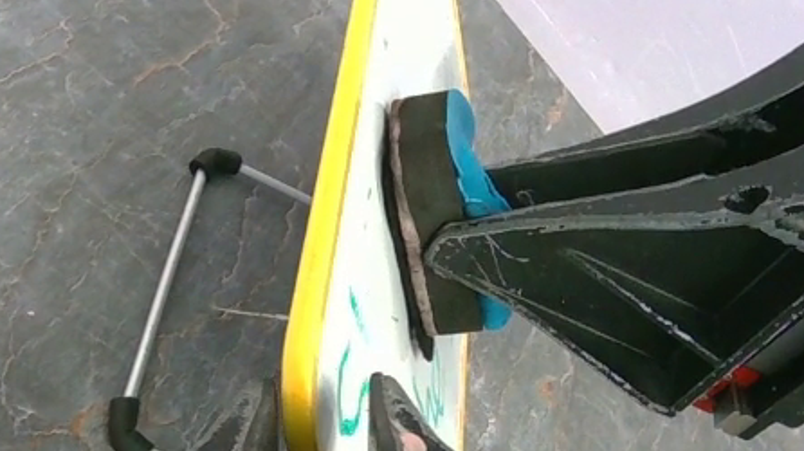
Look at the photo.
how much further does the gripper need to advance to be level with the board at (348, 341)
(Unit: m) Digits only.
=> 0.015
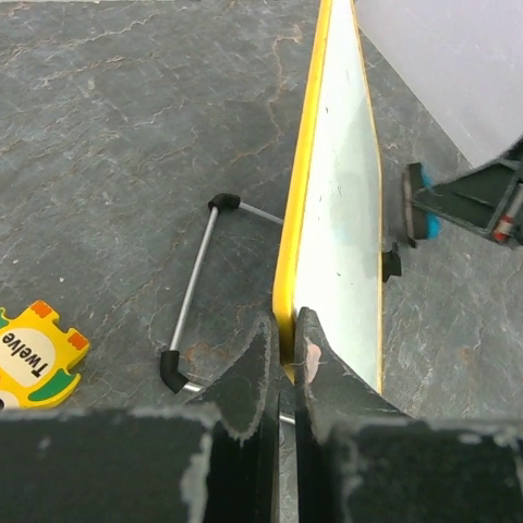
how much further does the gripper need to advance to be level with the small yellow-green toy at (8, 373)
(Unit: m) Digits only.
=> 0.021
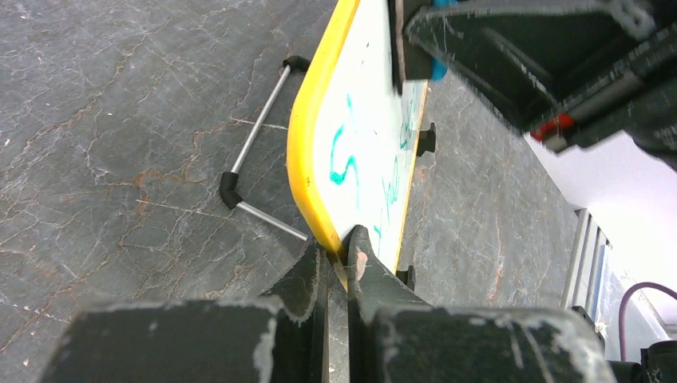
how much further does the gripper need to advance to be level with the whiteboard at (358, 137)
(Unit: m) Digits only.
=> 0.017
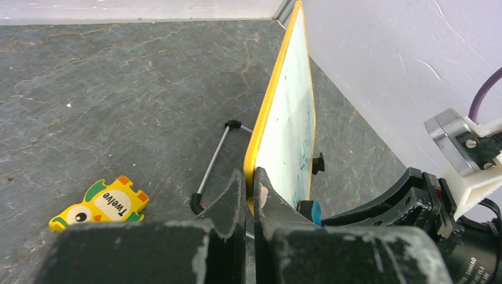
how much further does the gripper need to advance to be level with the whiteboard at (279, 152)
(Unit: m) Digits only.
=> 0.039
